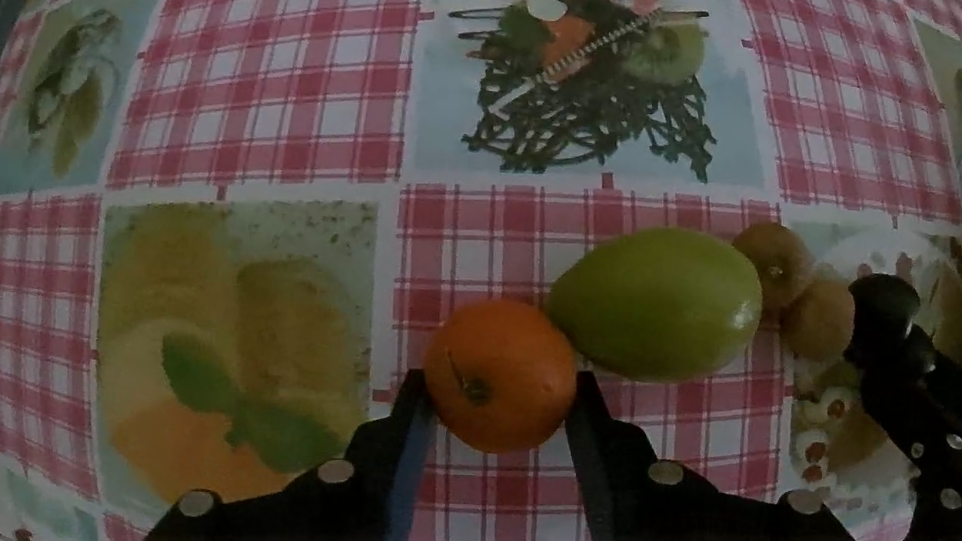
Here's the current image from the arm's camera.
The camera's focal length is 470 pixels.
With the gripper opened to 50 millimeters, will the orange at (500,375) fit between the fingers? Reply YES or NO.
YES.
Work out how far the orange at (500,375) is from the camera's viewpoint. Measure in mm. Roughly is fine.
98 millimeters.
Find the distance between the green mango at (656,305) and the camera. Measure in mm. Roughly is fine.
99 millimeters.
